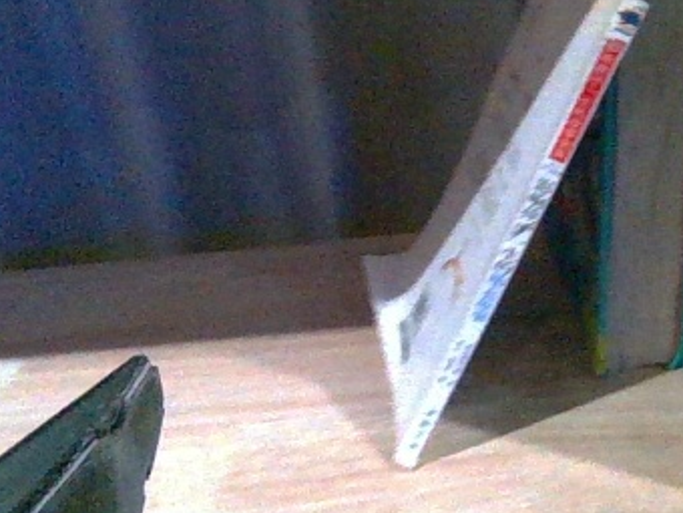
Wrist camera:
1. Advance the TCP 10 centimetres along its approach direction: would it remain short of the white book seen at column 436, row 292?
Yep.
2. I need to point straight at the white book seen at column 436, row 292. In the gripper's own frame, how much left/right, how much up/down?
0.6 centimetres to the right, 14.3 centimetres down.
